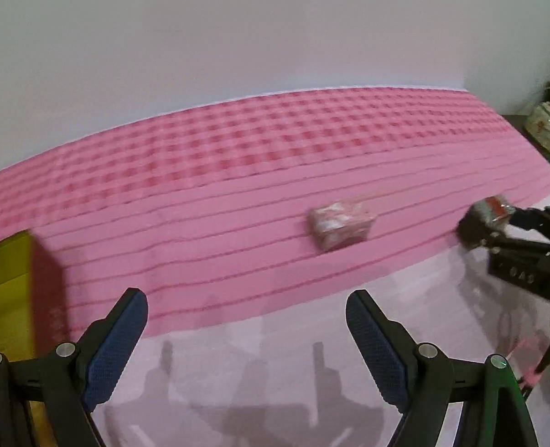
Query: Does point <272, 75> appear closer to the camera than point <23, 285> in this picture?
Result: No.
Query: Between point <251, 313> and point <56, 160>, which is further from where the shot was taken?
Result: Point <56, 160>.
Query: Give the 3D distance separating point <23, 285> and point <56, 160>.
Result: About 19.3cm.
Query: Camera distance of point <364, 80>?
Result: About 40.3cm.
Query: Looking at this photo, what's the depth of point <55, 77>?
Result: About 24.1cm.
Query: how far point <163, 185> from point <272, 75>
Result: About 23.3cm.
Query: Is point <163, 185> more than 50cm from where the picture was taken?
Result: No.
